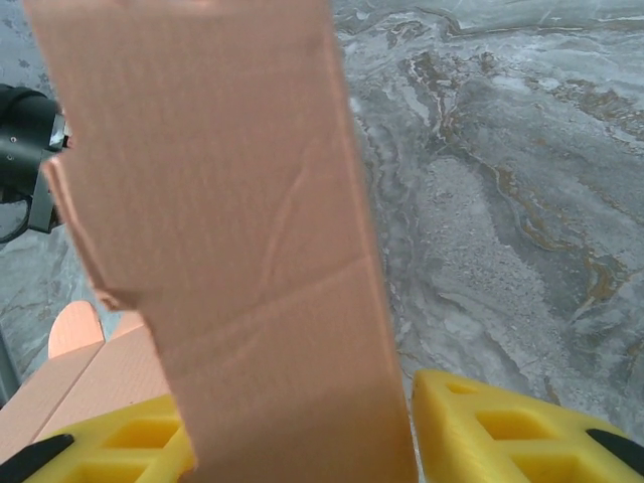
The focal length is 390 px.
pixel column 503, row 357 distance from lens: 236 millimetres
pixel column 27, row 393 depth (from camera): 214 millimetres
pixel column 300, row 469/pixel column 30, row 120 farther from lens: pixel column 30, row 120
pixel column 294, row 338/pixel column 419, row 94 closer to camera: pixel column 294, row 338
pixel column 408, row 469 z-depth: 77 millimetres
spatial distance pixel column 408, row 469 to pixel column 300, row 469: 23 millimetres
